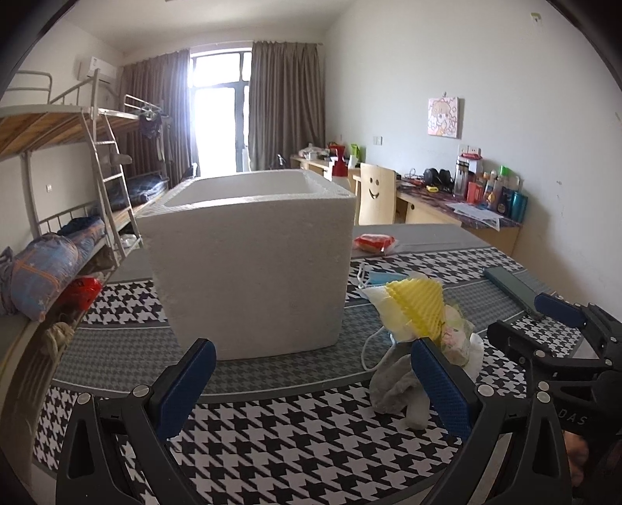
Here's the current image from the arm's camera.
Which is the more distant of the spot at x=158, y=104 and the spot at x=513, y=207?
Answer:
the spot at x=158, y=104
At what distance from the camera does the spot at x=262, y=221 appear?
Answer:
16.2 centimetres
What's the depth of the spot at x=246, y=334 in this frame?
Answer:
21.3 centimetres
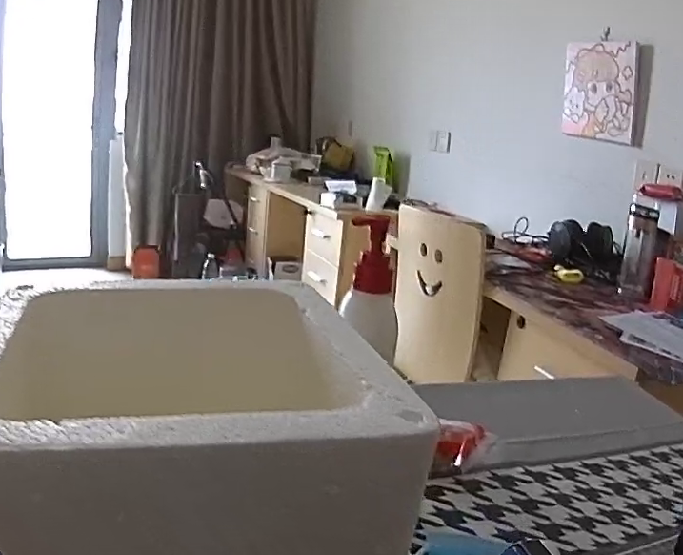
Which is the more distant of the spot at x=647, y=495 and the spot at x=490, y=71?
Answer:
the spot at x=490, y=71
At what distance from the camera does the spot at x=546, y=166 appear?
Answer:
181.8 centimetres
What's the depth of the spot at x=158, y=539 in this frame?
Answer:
16.5 centimetres
